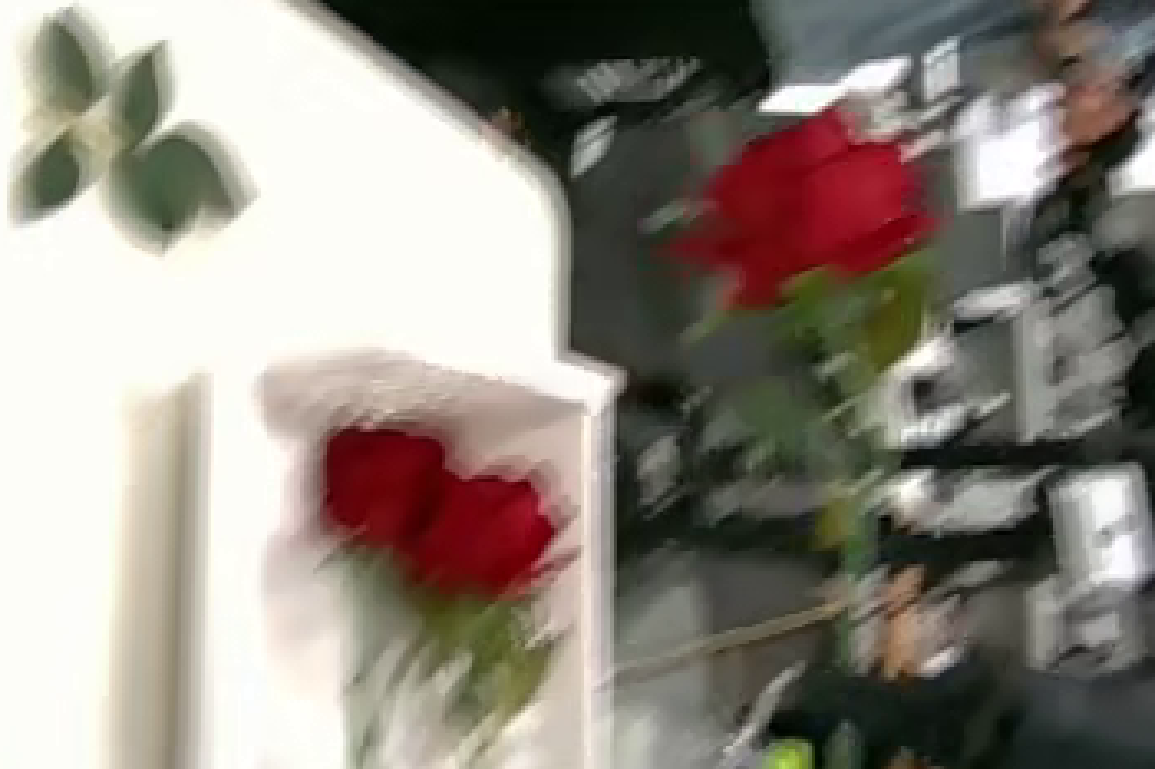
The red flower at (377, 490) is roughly 6.2 cm across.
